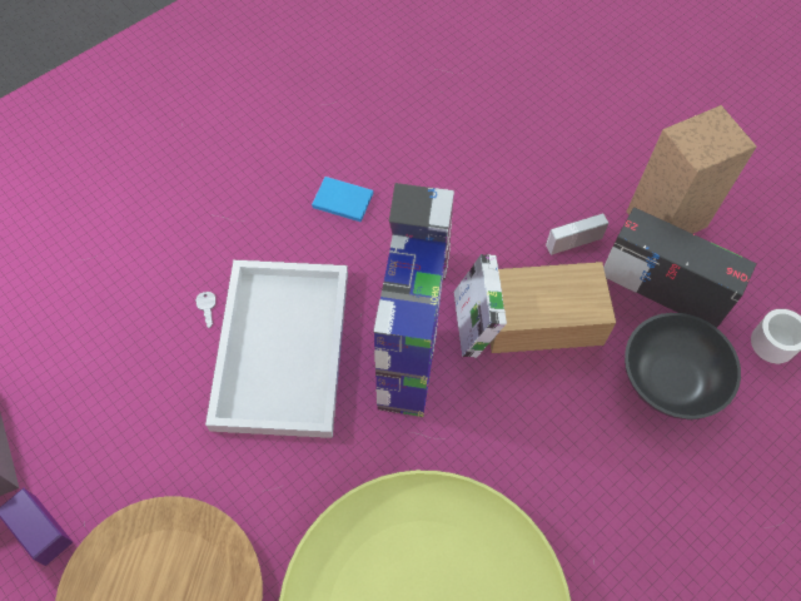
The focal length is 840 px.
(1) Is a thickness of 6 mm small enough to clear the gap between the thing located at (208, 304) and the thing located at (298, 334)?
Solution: Yes
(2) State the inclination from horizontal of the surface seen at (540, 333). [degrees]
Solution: 88
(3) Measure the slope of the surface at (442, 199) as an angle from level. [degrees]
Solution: 20
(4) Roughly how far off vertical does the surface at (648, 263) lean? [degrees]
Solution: 0
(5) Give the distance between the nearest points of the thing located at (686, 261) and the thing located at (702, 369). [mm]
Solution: 15
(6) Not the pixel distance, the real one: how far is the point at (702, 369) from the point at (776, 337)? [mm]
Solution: 82
